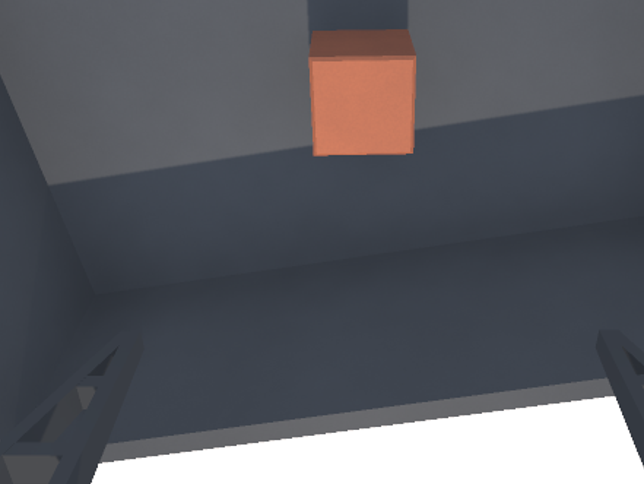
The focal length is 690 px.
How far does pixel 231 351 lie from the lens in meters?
0.25

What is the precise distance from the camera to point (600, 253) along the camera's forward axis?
0.25m

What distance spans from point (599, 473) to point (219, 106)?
0.27 metres

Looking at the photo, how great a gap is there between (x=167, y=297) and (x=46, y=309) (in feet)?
0.15

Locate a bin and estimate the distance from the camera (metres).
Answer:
[359,281], 0.269 metres

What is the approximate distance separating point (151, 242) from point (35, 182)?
48mm

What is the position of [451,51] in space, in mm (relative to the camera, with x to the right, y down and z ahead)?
(46, -67, 237)

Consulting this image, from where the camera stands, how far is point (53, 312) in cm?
26.2

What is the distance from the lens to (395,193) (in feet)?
0.88

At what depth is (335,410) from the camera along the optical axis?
213mm

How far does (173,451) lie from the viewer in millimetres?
222

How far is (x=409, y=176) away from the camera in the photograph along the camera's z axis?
0.26 m

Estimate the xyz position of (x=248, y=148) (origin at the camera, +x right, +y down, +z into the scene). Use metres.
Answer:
(-0.027, -0.035, 0.259)

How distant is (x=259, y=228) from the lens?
0.28 m

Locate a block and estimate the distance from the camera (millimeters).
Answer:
(362, 91), 212 millimeters
